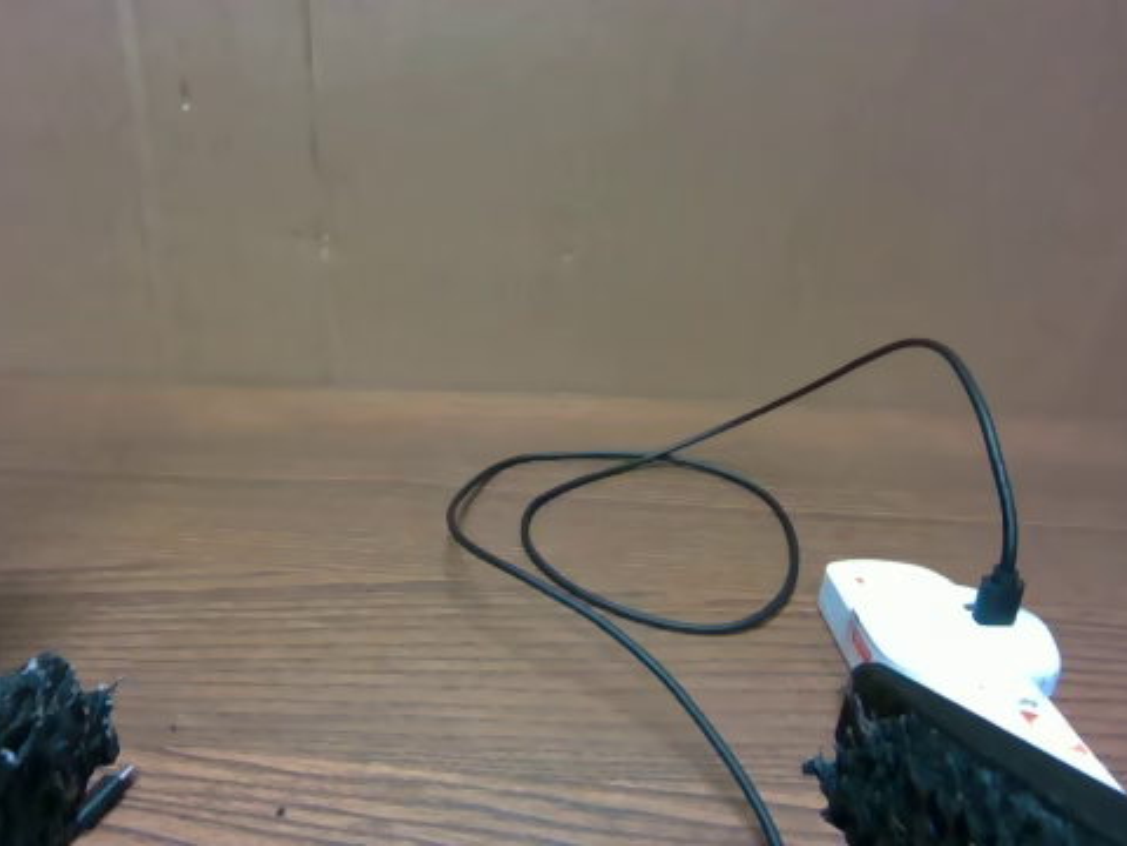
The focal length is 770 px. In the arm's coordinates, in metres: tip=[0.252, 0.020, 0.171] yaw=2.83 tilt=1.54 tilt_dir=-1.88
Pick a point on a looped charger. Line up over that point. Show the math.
Looped charger: at (667, 541)
Where the gripper would land: below the image
Offset right in the image ≈ 0.111 m
Offset up in the image ≈ 0.297 m
Image right, in the arm's axes = (cos(yaw), sin(yaw)) = (cos(2.83), sin(2.83)) = (-0.952, 0.307)
Image up, in the arm's axes = (-sin(yaw), cos(yaw)) = (-0.307, -0.952)
Move = offset right · image right + offset up · image up = 0.111 · (-0.952, 0.307) + 0.297 · (-0.307, -0.952) = (-0.197, -0.249) m
Goal = tip + move = (0.252, 0.020) + (-0.197, -0.249) = (0.055, -0.229) m
Distance to move = √((-0.197)² + (-0.249)²) = 0.318 m
Lined up already (within 0.02 m)? 0.318 ≥ 0.02, so no
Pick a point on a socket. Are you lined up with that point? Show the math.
Socket: at (926, 621)
Where the gripper would land: below the image
Offset right in the image ≈ 0.198 m
Offset up in the image ≈ 0.191 m
Image right, in the arm's axes = (cos(yaw), sin(yaw)) = (cos(2.83), sin(2.83)) = (-0.952, 0.307)
Image up, in the arm's axes = (-sin(yaw), cos(yaw)) = (-0.307, -0.952)
Move = offset right · image right + offset up · image up = 0.198 · (-0.952, 0.307) + 0.191 · (-0.307, -0.952) = (-0.247, -0.121) m
Goal = tip + move = (0.252, 0.020) + (-0.247, -0.121) = (0.005, -0.101) m
Distance to move = √((-0.247)² + (-0.121)²) = 0.275 m
Lined up (within 0.02 m)? 0.275 ≥ 0.02, so no
